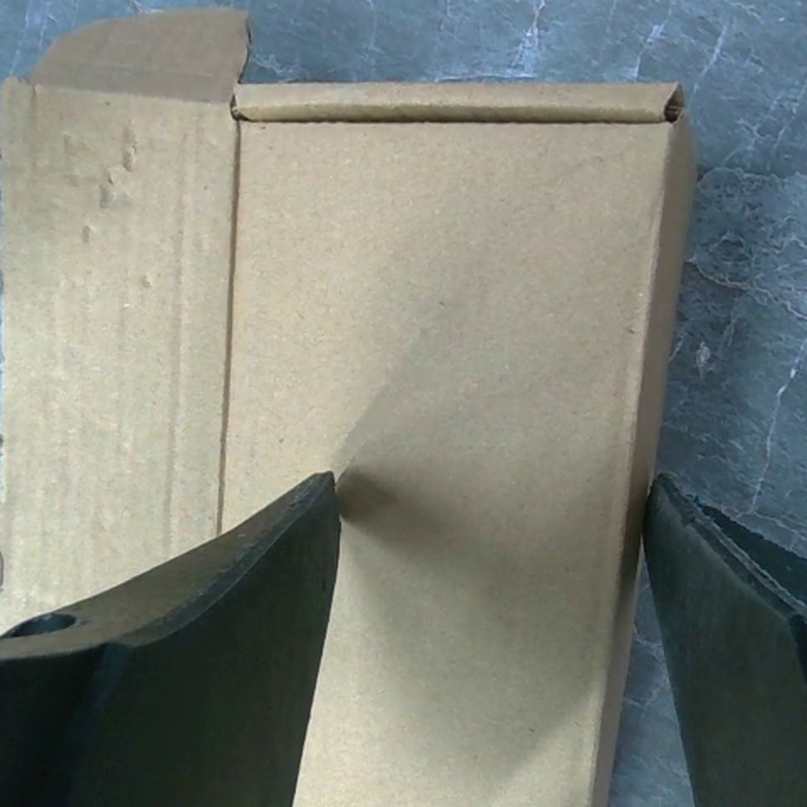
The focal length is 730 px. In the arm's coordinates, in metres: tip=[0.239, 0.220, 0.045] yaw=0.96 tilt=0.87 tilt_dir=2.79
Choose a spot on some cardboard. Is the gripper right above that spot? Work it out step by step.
Cardboard: pixel (342, 276)
Spot straight below the gripper: (491, 487)
Gap right in the image ≈ -0.028 m
Gap up in the image ≈ 0.043 m
Image right, in the arm's axes = (cos(yaw), sin(yaw)) = (cos(0.96), sin(0.96)) = (0.574, 0.819)
Image up, in the arm's axes = (-sin(yaw), cos(yaw)) = (-0.819, 0.574)
Move = gap right · image right + gap up · image up = -0.028 · (0.574, 0.819) + 0.043 · (-0.819, 0.574) = (-0.051, 0.002) m
Target = tip + move = (0.239, 0.220) + (-0.051, 0.002) = (0.188, 0.222) m
Distance to move = √((-0.051)² + 0.002²) = 0.051 m
Lined up (within 0.02 m)? 0.051 ≥ 0.02, so no
